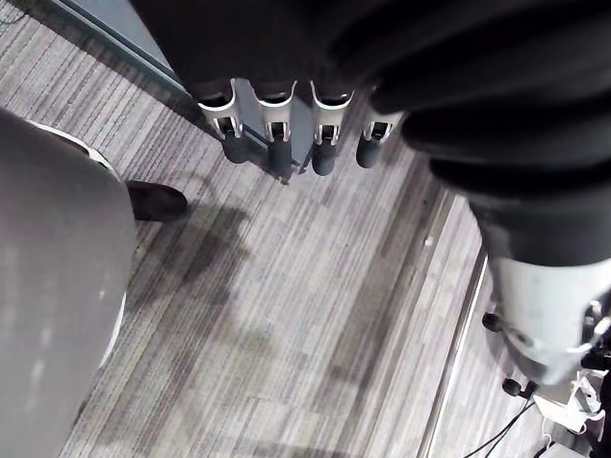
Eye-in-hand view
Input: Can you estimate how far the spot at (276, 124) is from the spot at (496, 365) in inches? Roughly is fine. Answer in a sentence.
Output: A string stretched from the spot at (496, 365) to the spot at (276, 124) would measure 47 inches.
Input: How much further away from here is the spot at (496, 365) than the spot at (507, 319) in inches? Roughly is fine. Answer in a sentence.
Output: Subtracting the depth of the spot at (507, 319) from that of the spot at (496, 365) gives 35 inches.
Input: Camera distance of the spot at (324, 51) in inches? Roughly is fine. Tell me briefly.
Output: The depth of the spot at (324, 51) is 3 inches.
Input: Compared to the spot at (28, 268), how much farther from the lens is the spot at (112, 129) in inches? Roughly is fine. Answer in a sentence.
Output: The depth of the spot at (112, 129) exceeds that of the spot at (28, 268) by 15 inches.
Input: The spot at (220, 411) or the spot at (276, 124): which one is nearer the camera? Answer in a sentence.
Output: For the spot at (220, 411) versus the spot at (276, 124), closer to the camera is the spot at (276, 124).
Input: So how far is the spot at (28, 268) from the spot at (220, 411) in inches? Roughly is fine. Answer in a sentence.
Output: In the real scene, the spot at (28, 268) and the spot at (220, 411) are separated by 23 inches, point to point.
